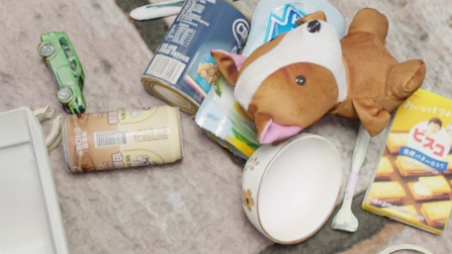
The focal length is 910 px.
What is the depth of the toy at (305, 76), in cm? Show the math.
Endpoints: (216, 67), (426, 67)
Real size: about 20.2 cm
Size in the image = 426 - 216 = 210 px
Depth = focal length * real size / size in the image = 910 * 20.2 / 210 = 87.5 cm
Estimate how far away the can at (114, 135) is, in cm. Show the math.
Endpoints: (62, 144), (180, 133)
Real size: about 11.9 cm
Size in the image = sqrt((180 - 62)^2 + (144 - 133)^2) = 119 px
Depth = focal length * real size / size in the image = 910 * 11.9 / 119 = 91.0 cm
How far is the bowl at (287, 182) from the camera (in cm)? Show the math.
Endpoints: (296, 136), (296, 244)
Real size: about 10.8 cm
Size in the image = 244 - 136 = 108 px
Depth = focal length * real size / size in the image = 910 * 10.8 / 108 = 91.0 cm
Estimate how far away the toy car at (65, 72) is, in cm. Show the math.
Endpoints: (50, 32), (83, 113)
Real size: about 8.9 cm
Size in the image = sqrt((83 - 50)^2 + (113 - 32)^2) = 87 px
Depth = focal length * real size / size in the image = 910 * 8.9 / 87 = 93.1 cm
